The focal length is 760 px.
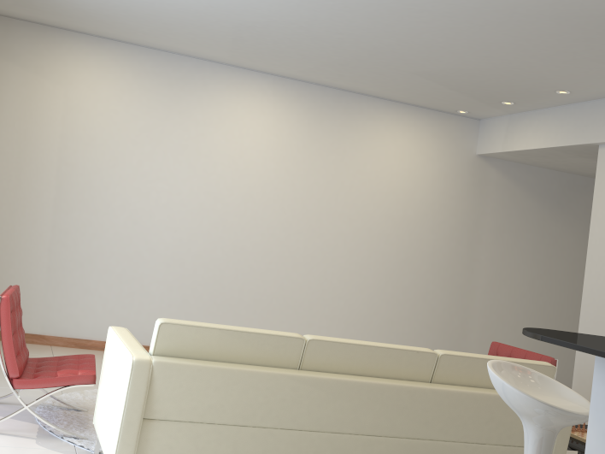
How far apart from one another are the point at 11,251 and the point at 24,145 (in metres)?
1.06

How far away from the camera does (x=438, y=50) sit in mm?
6497

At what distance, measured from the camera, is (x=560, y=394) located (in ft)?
11.3

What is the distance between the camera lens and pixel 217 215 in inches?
320

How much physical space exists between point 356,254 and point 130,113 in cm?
301

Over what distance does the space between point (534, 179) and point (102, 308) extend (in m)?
5.46

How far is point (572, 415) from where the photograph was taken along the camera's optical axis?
309cm

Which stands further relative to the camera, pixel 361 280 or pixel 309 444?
pixel 361 280

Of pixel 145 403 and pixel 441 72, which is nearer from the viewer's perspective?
pixel 145 403

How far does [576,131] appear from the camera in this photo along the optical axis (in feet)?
25.3

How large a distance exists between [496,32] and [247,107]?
10.5 ft

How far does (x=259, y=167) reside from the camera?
8.29 meters

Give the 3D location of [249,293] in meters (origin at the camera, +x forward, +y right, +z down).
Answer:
(8.30, -0.58, 0.72)

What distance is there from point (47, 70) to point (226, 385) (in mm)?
4878

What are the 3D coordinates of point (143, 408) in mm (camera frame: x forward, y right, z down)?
(3651, -760, 864)

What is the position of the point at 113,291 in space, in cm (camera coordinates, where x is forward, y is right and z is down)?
(777, -195, 67)

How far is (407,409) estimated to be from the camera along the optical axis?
4.16 meters

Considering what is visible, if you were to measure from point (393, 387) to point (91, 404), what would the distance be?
8.14 ft

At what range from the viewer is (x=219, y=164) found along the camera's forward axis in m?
8.13

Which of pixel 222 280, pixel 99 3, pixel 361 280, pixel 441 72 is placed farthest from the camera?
pixel 361 280

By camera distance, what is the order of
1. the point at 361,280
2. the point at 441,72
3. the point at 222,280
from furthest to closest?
the point at 361,280 > the point at 222,280 > the point at 441,72

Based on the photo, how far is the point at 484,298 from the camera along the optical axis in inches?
369

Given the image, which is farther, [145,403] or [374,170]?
[374,170]
